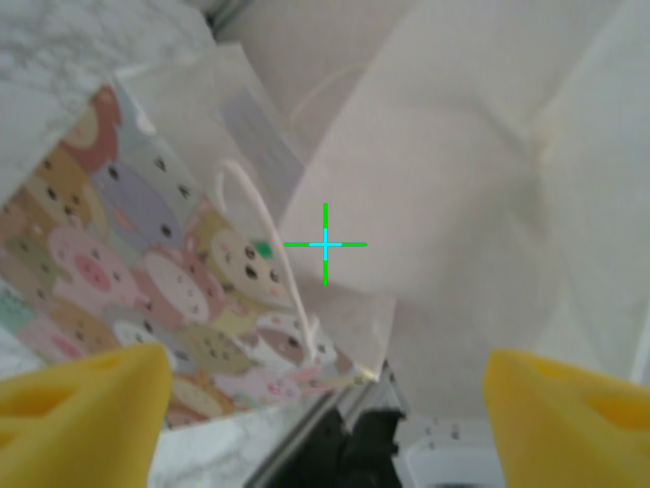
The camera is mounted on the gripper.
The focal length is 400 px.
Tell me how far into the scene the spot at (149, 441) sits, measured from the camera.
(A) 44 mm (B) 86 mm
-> B
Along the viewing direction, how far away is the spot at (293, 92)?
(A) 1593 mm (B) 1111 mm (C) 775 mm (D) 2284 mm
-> C
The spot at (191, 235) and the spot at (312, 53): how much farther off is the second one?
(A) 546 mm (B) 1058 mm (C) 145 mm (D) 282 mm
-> A
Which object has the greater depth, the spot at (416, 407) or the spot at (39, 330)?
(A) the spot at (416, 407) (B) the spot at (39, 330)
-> A
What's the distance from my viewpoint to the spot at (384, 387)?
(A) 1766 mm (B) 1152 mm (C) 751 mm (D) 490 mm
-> C
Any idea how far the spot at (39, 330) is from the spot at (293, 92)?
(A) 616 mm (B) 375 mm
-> A
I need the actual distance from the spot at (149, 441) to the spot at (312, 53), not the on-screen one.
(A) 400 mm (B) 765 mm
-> B
